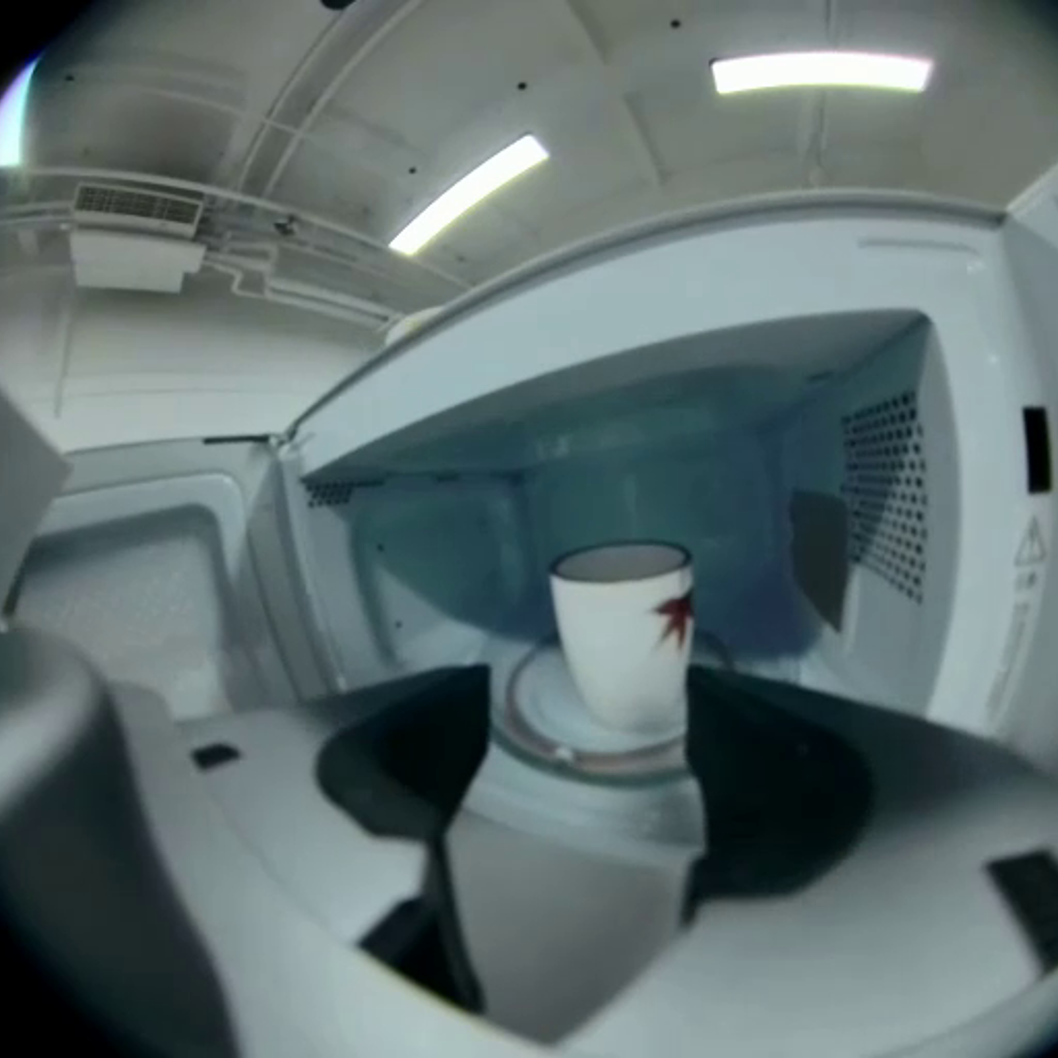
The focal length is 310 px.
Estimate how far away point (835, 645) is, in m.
0.13
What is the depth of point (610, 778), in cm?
13.0
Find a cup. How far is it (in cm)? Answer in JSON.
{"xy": [618, 596], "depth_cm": 13.6}
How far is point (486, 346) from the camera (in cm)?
8.6
